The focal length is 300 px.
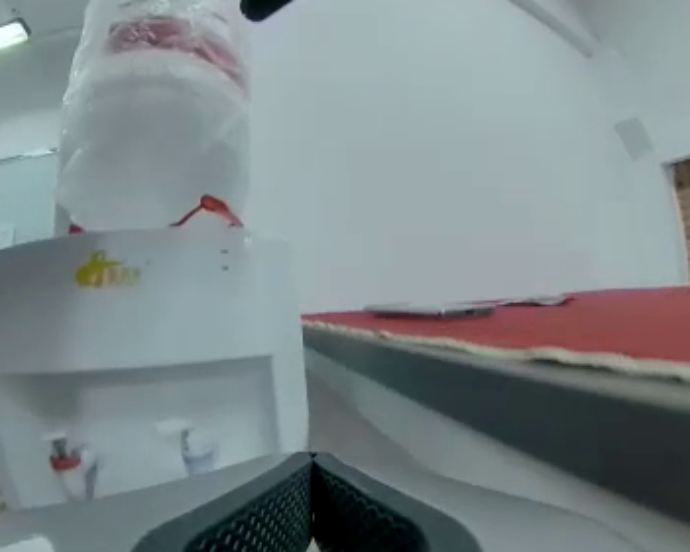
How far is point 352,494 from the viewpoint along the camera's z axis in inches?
3.00

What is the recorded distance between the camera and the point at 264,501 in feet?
0.226

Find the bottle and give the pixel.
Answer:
(152, 67)

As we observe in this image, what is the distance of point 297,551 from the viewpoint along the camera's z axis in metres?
0.081

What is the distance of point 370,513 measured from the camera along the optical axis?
2.72 inches

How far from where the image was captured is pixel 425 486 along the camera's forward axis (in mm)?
77

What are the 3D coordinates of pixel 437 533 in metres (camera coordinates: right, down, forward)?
(0.022, 0.057, 0.052)

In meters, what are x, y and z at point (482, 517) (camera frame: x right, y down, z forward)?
(0.036, 0.059, 0.058)

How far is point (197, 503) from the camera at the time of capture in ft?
0.193

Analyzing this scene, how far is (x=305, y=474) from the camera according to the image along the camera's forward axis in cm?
9.0

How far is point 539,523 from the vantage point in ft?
0.167
